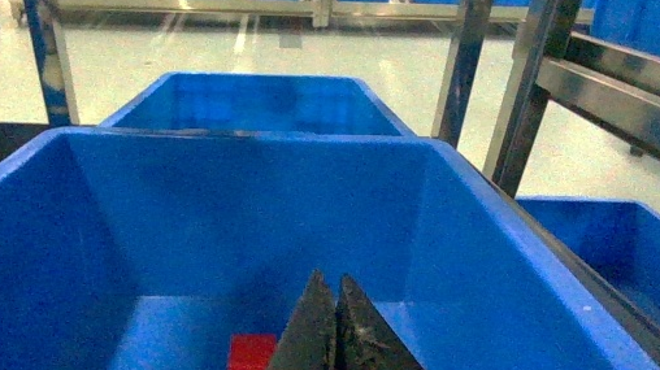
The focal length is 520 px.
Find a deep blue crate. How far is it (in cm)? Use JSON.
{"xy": [222, 101], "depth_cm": 87.4}
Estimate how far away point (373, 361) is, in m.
0.075
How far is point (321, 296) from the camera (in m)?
0.089
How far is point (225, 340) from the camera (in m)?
0.461
